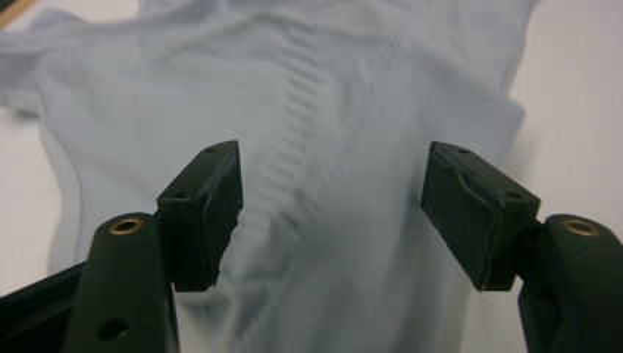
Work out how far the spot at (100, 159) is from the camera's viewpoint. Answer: Roughly 7.3 inches.
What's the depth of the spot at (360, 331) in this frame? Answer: Roughly 4.1 inches.
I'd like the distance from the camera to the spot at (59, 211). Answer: Roughly 7.0 inches.
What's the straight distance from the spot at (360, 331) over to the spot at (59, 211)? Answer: Roughly 7.0 inches.
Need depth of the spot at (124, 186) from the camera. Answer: Roughly 6.8 inches.
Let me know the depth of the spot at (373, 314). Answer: Roughly 4.3 inches.
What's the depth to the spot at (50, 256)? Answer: Roughly 6.4 inches.
